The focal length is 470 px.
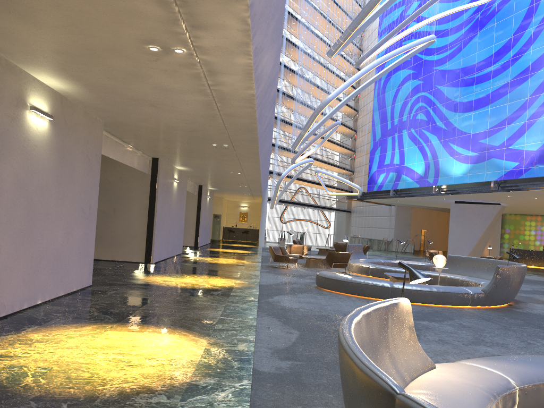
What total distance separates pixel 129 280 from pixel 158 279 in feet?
2.49

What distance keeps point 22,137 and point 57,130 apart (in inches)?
44.6

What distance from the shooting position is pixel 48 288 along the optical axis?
780 centimetres

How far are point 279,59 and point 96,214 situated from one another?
5.09m

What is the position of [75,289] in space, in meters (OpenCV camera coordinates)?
(-3.74, 1.33, 8.98)

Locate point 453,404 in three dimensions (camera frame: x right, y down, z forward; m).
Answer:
(1.22, 1.24, 3.17)

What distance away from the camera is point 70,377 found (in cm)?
436

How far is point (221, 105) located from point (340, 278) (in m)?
5.33

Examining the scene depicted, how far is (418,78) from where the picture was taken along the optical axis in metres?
35.2

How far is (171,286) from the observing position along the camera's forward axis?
1063 cm

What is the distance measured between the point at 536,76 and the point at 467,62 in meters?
6.00

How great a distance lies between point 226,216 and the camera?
42.9 meters

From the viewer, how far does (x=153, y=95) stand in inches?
295

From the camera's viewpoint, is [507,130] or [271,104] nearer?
[271,104]

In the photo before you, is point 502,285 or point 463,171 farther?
point 463,171

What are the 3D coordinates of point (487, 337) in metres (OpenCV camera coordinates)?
(3.42, 1.86, 7.47)

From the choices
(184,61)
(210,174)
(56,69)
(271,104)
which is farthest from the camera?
(210,174)

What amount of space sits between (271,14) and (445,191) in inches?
1054

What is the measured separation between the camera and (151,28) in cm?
481

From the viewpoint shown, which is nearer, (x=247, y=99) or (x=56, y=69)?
(x=56, y=69)

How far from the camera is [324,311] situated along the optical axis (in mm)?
8713

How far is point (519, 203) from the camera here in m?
30.7

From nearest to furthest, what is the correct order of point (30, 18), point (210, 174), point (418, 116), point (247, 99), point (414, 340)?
point (414, 340) < point (30, 18) < point (247, 99) < point (210, 174) < point (418, 116)
